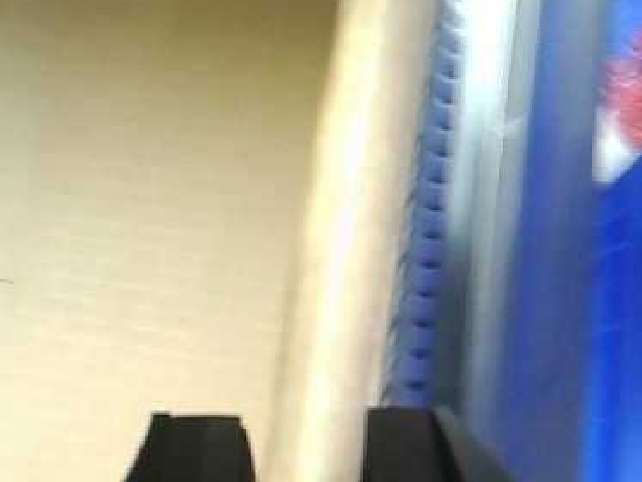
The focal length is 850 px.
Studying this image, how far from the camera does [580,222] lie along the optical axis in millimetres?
401

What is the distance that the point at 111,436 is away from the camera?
12.32 inches

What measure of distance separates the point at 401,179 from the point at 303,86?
0.219 m

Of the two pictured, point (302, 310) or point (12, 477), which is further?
point (12, 477)

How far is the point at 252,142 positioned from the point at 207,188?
24 mm

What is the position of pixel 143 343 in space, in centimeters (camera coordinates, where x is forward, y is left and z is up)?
(31.5, 6.5, -3.8)

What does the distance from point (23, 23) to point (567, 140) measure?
0.822 ft

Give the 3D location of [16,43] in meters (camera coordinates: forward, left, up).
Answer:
(0.331, 0.119, 0.077)

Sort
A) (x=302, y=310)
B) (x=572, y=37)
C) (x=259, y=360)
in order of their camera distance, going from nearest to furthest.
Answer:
(x=302, y=310), (x=259, y=360), (x=572, y=37)

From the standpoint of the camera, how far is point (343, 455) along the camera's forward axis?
97 mm

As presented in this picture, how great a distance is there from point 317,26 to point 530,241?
147mm

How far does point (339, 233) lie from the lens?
3.91 inches

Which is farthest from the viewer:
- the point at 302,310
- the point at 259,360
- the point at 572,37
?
the point at 572,37

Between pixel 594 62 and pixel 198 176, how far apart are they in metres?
0.226

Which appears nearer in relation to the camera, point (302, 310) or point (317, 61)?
point (302, 310)

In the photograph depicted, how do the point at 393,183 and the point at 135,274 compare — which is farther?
the point at 135,274

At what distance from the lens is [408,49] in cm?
10.8

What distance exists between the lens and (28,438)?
0.317 metres

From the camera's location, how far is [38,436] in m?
0.317

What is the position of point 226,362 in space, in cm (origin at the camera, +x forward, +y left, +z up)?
(31.0, 3.4, -4.4)

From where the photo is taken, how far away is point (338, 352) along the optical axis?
0.098 m

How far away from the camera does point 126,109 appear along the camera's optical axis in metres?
0.324

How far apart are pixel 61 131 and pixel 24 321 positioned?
0.074 m
